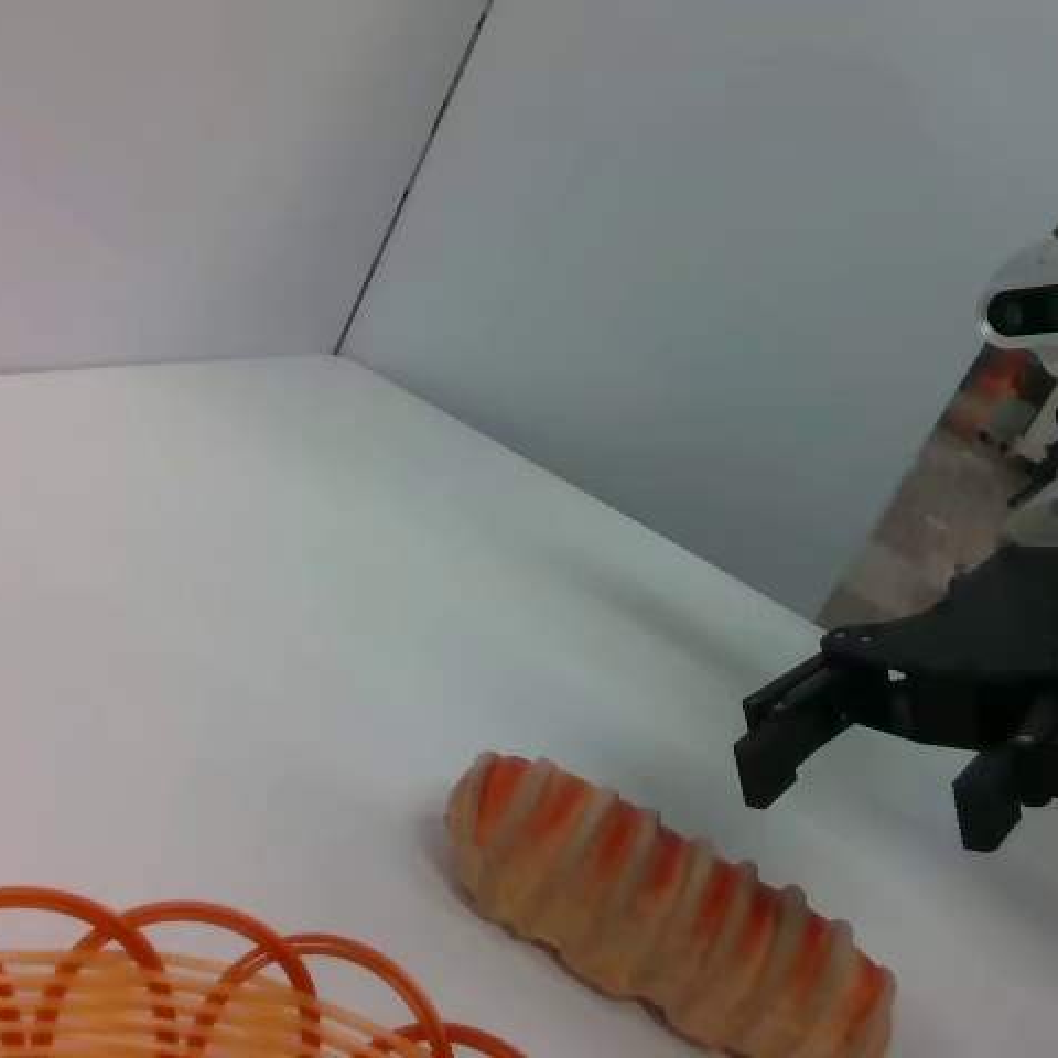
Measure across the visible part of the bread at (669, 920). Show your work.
True span: about 4.7 cm
Endpoints: (628, 999), (709, 845)
Span in the image = sqrt((709 - 628)^2 + (999 - 845)^2) = 174 px
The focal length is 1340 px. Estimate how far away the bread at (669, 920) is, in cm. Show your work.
Distance from the camera = focal length * true span / span in the image = 1340 * 4.7 / 174 = 36.2 cm
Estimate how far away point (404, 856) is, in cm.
38.4
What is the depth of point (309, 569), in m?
0.53
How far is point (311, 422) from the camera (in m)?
0.70
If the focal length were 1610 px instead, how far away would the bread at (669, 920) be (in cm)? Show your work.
Distance from the camera = focal length * true span / span in the image = 1610 * 4.7 / 174 = 43.5 cm
